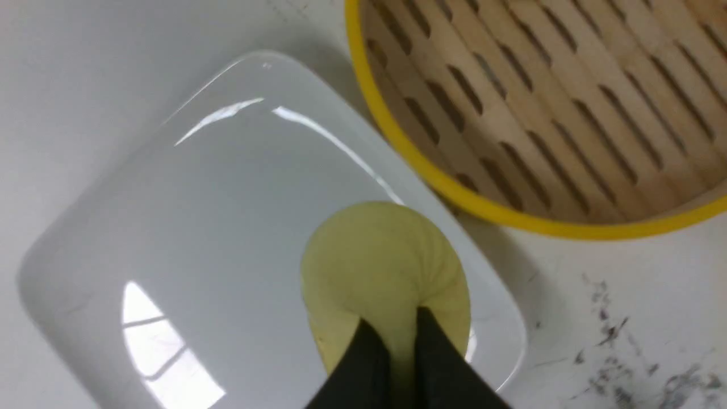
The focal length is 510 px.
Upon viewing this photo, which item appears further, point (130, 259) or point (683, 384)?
point (130, 259)

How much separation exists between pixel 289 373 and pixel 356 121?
153 mm

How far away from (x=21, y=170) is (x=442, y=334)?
353 mm

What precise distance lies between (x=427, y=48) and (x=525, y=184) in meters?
0.088

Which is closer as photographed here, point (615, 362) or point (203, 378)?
point (615, 362)

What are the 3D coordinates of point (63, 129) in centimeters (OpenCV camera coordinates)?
(-20.4, -5.5, 34.0)

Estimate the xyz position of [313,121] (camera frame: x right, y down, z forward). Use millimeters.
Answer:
(-36, -54, 302)

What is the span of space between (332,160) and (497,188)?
97mm

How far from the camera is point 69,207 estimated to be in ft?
1.067

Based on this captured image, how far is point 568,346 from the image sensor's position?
287 mm

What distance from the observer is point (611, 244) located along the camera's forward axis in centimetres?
28.3

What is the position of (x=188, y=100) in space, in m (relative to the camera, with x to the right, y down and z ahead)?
(-0.110, -0.067, 0.304)

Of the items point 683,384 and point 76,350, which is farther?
point 76,350

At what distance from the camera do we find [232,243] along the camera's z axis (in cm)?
31.4

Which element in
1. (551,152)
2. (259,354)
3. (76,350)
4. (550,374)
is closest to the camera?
(551,152)

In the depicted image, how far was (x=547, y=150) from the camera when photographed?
0.266 metres

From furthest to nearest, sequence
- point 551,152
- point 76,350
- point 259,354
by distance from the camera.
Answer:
point 76,350, point 259,354, point 551,152

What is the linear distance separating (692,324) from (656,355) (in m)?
0.025

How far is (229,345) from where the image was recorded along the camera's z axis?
314 millimetres

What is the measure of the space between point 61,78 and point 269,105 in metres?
0.150

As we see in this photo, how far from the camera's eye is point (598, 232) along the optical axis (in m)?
0.225

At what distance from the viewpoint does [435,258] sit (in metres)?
0.123

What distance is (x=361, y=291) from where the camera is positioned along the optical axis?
0.110 meters
